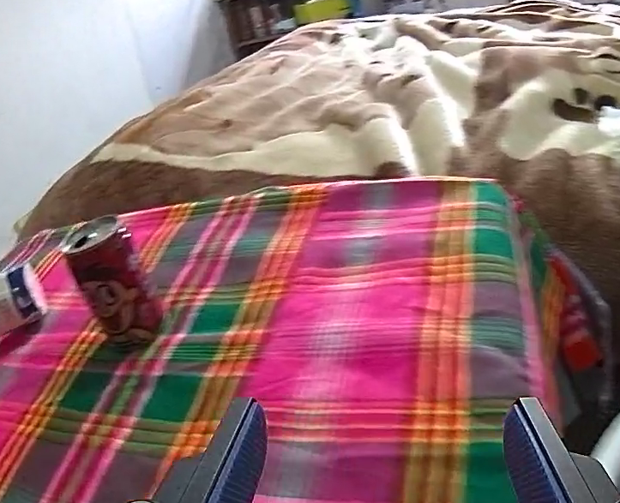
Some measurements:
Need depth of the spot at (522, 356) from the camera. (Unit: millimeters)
I'd estimate 263 millimeters.
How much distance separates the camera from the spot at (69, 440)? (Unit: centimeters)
29.3 centimeters or so.
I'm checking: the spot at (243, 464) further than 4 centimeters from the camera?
Yes.
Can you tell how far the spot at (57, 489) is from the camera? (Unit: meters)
0.261 meters, roughly.
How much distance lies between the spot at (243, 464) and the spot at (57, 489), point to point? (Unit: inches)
Somewhere around 9.0 inches.
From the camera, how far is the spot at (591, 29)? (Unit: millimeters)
Approximately 1083 millimeters.
